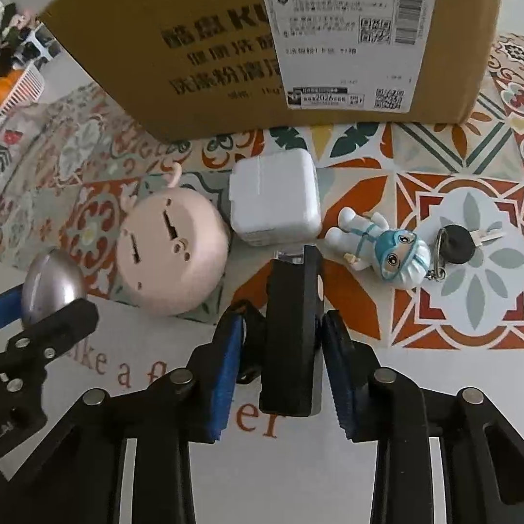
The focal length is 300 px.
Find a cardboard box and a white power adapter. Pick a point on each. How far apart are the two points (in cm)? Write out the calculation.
Cardboard box: at (144, 22), depth ≈ 10.7 cm
White power adapter: at (273, 190), depth ≈ 14.6 cm
Difference in the image plane ≈ 10.6 cm
Depth difference = 14.6 − 10.7 = 3.9 cm
Total distance = √(difference in the image plane² + depth difference²) = √(10.6² + 3.9²) = 11.3 cm
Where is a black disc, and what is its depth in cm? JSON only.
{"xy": [456, 249], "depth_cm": 13.5}
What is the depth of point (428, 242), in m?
0.145
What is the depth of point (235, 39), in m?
0.121
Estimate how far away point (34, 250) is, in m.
0.241
